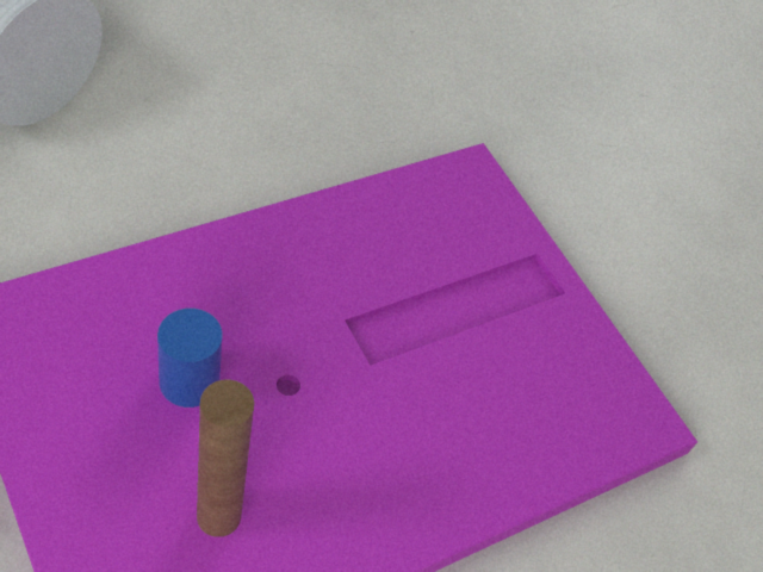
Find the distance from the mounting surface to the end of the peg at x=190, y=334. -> 2.6 cm
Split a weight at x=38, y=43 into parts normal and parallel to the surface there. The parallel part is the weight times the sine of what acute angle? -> 90°
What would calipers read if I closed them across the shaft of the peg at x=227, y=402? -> 1.2 cm
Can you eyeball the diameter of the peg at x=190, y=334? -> 1.8 cm
